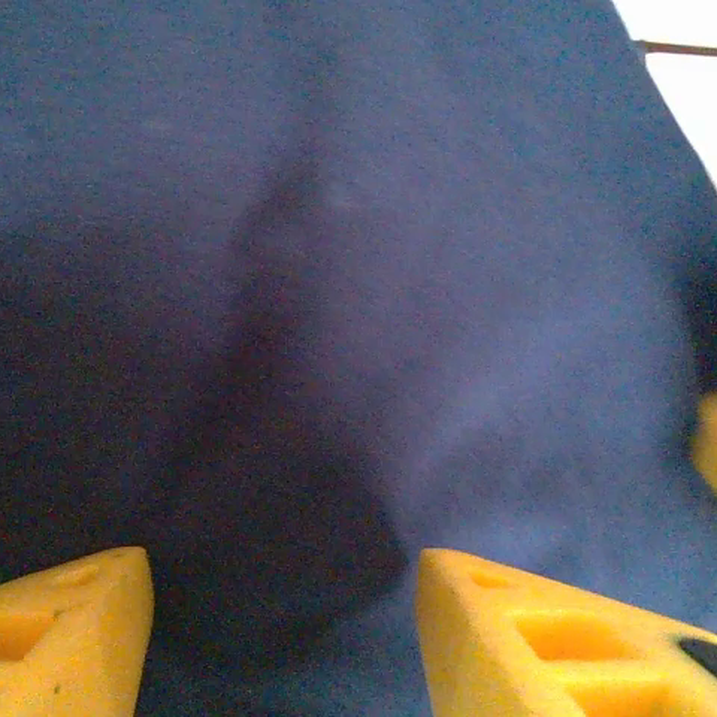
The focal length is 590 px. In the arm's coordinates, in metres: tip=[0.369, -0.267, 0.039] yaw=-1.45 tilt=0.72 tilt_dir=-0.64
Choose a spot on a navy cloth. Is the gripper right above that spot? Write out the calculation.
Navy cloth: at (286, 298)
Spot straight below the gripper: (240, 555)
Gap right in the image ≈ 0.009 m
Gap up in the image ≈ 0.047 m
Image right, in the arm's axes = (cos(yaw), sin(yaw)) = (cos(-1.45), sin(-1.45)) = (0.121, -0.993)
Image up, in the arm's axes = (-sin(yaw), cos(yaw)) = (0.993, 0.121)
Move = gap right · image right + gap up · image up = 0.009 · (0.121, -0.993) + 0.047 · (0.993, 0.121) = (0.048, -0.003) m
New position = tip + move = (0.369, -0.267) + (0.048, -0.003) = (0.417, -0.270) m
Length of the move = √(0.048² + (-0.003)²) = 0.048 m
Lined up (within 0.02 m)? 0.048 ≥ 0.02, so no
